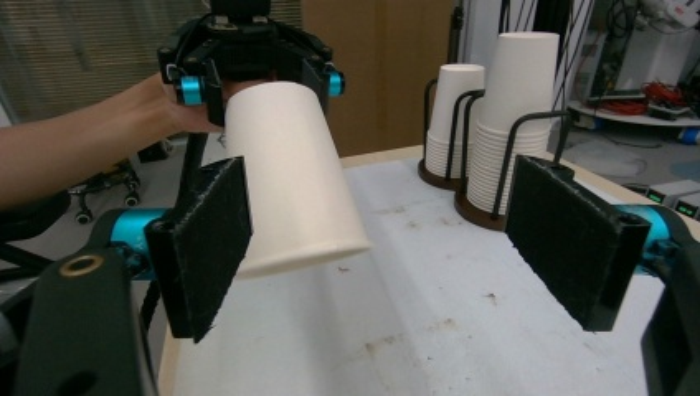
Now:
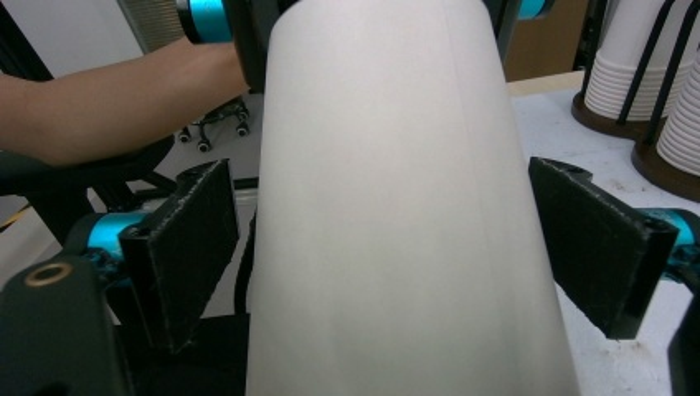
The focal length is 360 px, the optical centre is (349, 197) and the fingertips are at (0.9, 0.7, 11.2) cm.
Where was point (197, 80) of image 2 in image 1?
[115, 134]
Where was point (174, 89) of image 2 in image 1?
[89, 143]
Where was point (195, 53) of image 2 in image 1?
[115, 113]
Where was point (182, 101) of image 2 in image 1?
[94, 153]
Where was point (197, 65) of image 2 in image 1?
[116, 122]
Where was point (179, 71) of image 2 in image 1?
[96, 128]
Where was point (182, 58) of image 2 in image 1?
[98, 118]
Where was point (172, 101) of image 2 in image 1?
[85, 153]
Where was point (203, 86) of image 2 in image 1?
[121, 139]
